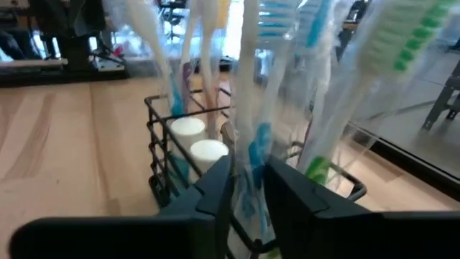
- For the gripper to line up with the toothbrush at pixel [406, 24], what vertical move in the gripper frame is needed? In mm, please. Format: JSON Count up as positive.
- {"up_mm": 60}
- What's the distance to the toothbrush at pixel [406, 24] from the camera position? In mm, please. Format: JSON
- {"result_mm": 75}
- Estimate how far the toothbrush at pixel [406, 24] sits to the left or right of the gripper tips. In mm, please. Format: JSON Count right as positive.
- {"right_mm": 48}
